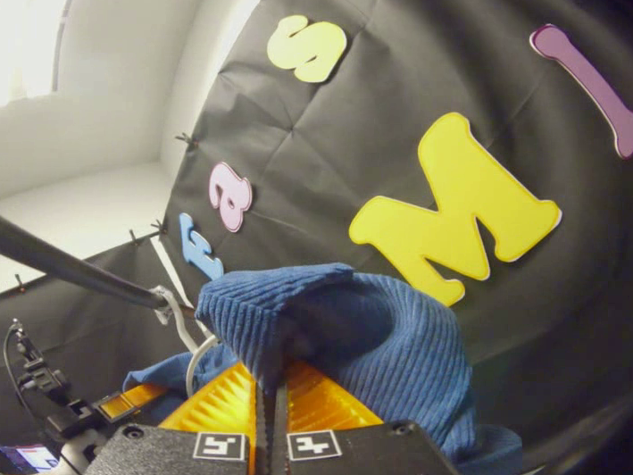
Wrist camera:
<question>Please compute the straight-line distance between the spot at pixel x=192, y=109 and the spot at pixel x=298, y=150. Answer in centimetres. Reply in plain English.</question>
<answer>Straight-line distance, the spot at pixel x=192, y=109 to the spot at pixel x=298, y=150: 132.5 centimetres.</answer>
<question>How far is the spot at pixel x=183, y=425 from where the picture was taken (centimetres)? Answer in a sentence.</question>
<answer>Relative to the camera, the spot at pixel x=183, y=425 sits at a depth of 6.7 centimetres.</answer>
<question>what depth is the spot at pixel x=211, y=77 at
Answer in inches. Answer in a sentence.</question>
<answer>The distance from the camera to the spot at pixel x=211, y=77 is 52.6 inches.</answer>
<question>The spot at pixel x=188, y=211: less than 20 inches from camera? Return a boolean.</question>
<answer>False</answer>
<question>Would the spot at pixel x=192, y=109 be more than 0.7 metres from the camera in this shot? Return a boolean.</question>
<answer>True</answer>
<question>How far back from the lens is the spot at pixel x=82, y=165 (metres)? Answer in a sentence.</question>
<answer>From the lens, the spot at pixel x=82, y=165 is about 1.636 metres away.</answer>
